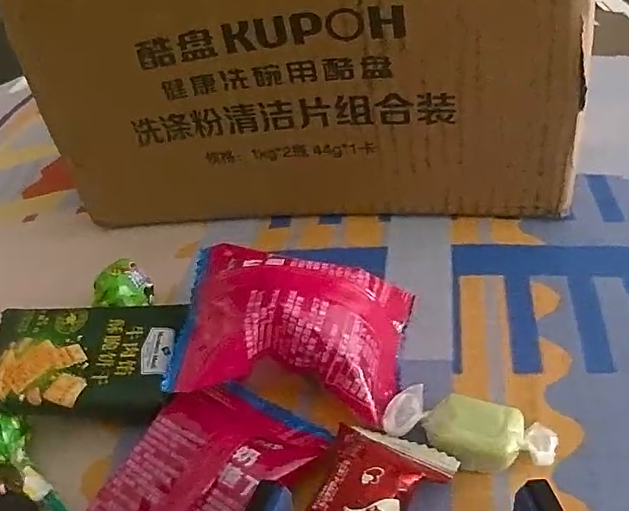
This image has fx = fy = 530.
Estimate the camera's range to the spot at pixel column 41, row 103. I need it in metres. 0.216 m
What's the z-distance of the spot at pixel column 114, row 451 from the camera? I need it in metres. 0.163 m
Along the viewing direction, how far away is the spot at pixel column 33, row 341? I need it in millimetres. 176 mm
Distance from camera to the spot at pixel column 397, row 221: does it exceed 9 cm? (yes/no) Yes
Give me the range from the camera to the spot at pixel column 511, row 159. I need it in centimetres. 18.8 cm
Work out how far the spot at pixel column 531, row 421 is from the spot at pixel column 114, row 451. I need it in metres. 0.136 m
